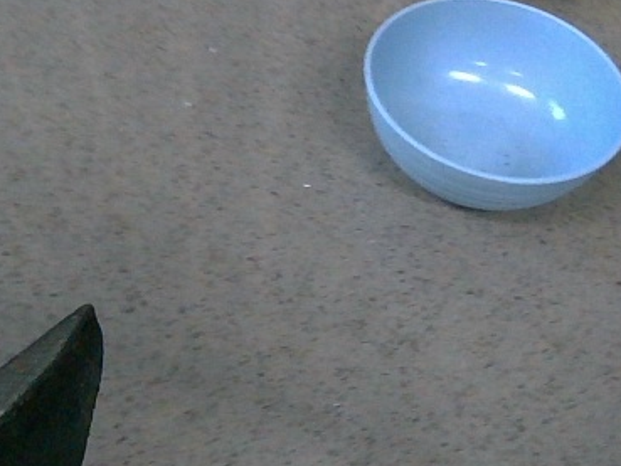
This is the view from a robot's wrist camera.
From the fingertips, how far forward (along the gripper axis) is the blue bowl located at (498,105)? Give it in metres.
0.282 metres
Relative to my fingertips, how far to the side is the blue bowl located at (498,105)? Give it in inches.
3.9 inches right
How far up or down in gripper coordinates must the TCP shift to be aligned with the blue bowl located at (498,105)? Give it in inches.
3.2 inches down
